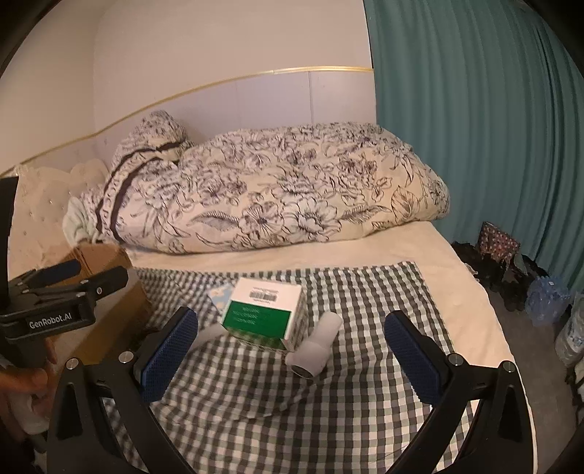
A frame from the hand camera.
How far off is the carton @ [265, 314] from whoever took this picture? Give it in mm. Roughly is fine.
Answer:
Looks like 267 millimetres.
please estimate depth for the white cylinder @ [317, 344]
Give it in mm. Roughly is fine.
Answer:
268 millimetres, roughly.
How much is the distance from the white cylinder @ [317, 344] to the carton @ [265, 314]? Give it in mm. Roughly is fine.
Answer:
Around 78 millimetres.
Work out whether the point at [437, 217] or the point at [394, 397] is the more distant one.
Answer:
The point at [437, 217], I'd say.
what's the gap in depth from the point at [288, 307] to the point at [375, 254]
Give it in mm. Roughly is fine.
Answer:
209 millimetres more distance.
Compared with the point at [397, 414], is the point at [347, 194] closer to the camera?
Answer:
No.
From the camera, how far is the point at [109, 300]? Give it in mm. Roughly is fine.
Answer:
The depth is 265 millimetres.
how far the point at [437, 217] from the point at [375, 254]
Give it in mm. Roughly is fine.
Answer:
The distance is about 315 millimetres.
